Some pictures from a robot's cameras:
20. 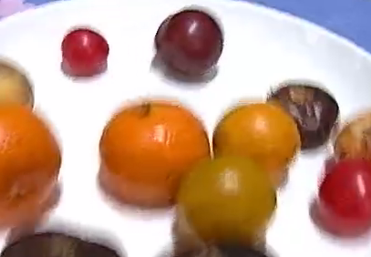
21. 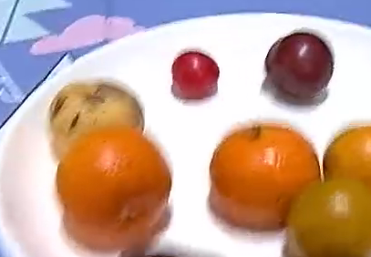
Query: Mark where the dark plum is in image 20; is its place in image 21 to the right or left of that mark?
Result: right
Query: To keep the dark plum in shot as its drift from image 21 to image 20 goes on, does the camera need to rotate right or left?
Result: left
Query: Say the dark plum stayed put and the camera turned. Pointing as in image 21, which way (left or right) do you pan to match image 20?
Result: right
